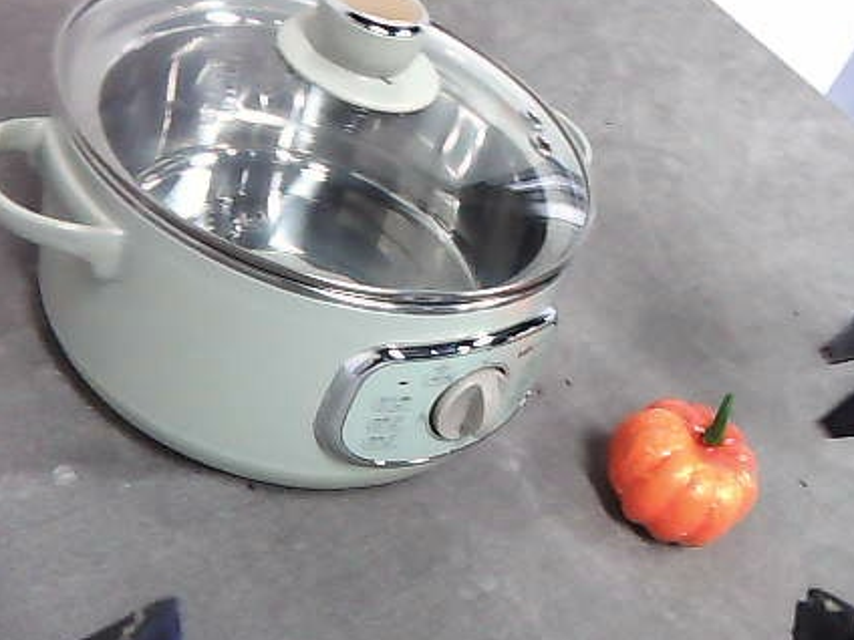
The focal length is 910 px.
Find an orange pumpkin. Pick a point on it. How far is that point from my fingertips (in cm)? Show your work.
Where the fingertips would meet: at (491, 624), depth ≈ 13.3 cm
Orange pumpkin: at (681, 463), depth ≈ 48.3 cm
Forward = object depth - fingertip depth = 48.3 - 13.3 = 35.0 cm
Right of the fingertips ≈ 10.0 cm
Down from the fingertips ≈ -1.4 cm
Distance = √(forward² + right² + down²) = √(35.0² + 10.0² + (-1.4)²) = 36.4 cm
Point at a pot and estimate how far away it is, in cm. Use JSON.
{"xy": [228, 302], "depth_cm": 34.5}
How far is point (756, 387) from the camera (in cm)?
63.6
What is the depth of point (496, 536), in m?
0.472
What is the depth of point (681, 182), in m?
0.793
